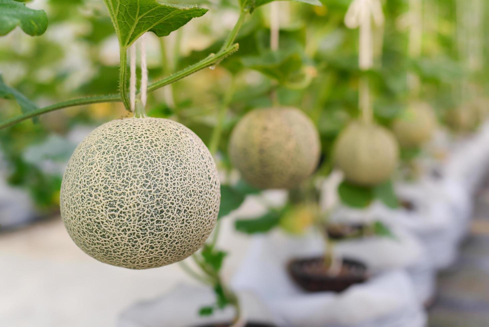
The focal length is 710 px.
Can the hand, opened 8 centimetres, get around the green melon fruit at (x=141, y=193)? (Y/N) N
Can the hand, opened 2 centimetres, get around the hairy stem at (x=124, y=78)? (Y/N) Y
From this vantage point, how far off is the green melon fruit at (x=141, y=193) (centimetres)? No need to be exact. 61
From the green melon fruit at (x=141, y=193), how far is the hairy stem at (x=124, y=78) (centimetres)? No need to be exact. 11
